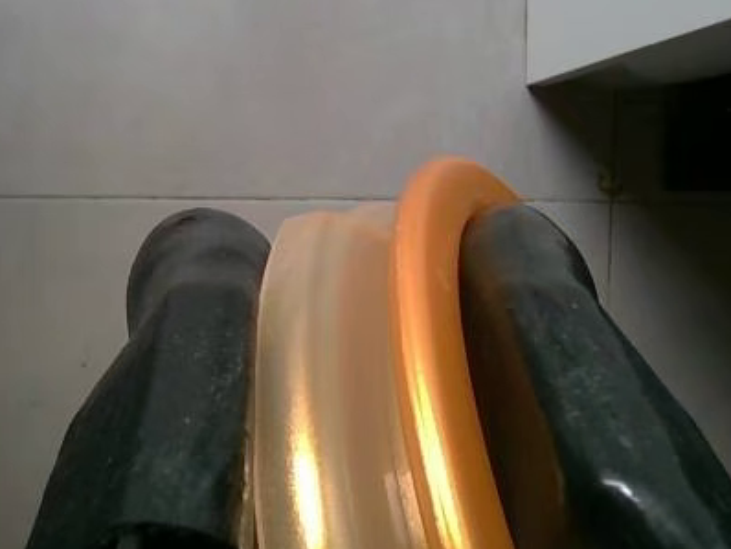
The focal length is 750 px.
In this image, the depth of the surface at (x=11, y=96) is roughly 24in.
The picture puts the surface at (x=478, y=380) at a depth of 3in.
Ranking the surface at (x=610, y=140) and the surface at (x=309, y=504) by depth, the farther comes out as the surface at (x=610, y=140).
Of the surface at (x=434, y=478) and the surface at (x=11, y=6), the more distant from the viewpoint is the surface at (x=11, y=6).
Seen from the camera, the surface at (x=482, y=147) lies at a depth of 27in.
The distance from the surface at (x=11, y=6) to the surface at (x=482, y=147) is 17in.
